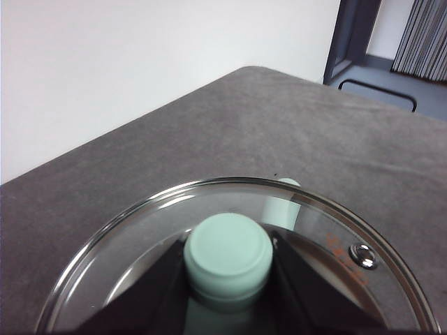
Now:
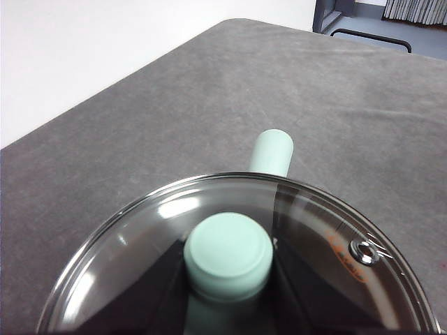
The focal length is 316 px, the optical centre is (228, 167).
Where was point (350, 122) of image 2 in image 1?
[355, 173]
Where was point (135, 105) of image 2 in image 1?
[158, 138]
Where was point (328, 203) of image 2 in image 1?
moved
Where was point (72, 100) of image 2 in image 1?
[101, 129]
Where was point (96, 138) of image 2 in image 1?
[120, 166]
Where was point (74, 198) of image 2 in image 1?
[97, 221]
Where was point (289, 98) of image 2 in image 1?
[299, 145]
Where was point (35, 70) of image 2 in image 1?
[74, 101]
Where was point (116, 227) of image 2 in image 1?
moved
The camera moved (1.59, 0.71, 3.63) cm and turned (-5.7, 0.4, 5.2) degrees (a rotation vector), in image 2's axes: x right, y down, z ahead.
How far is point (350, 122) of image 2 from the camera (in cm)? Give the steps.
Same point in image 1: (355, 173)
Lens distortion: small
Without the rotation = (355, 173) rotated by (5.7, -0.4, -5.2) degrees = (352, 130)
Shift in y = 130 - 122 = 8 px, too small to triangulate
Depth ≈ 47.2 cm
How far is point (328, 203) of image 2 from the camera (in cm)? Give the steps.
Same point in image 1: it moved, so can't triangulate
Depth ≈ 16.6 cm
